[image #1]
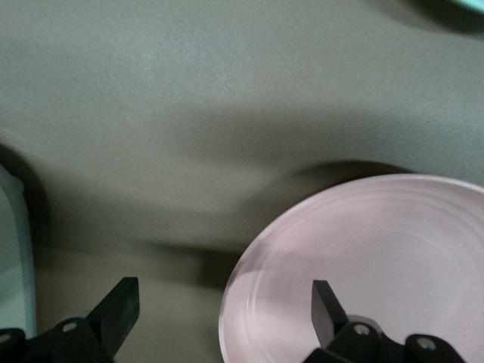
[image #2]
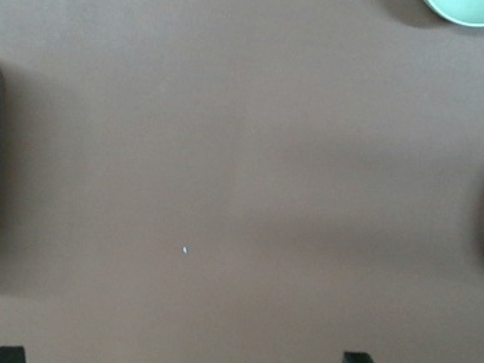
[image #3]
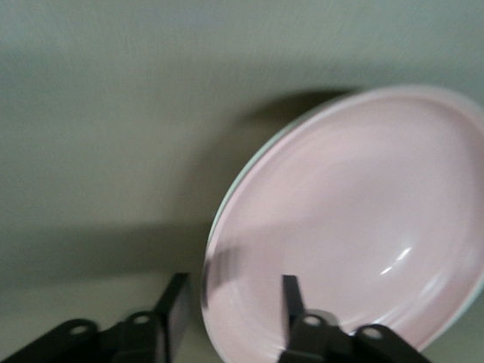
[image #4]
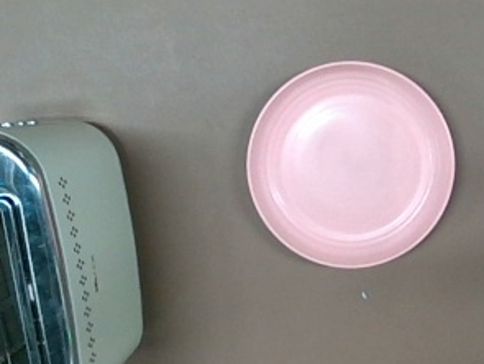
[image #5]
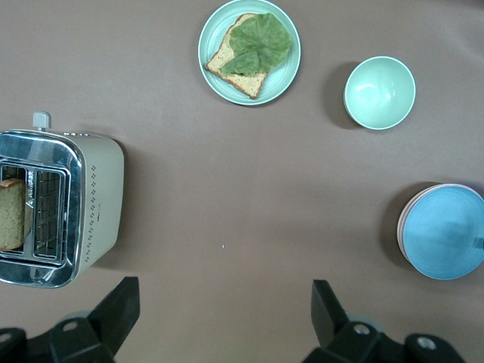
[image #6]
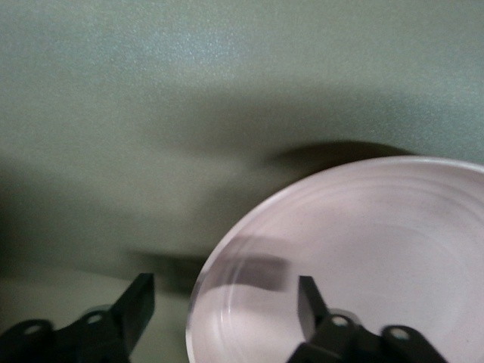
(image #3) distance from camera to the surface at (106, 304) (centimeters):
19.6
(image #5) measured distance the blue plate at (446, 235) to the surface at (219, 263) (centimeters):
49.6
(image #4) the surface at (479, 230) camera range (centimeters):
60.7
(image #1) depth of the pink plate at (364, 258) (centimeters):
18.3
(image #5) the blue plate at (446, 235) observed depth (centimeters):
62.7
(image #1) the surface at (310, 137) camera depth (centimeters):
16.6
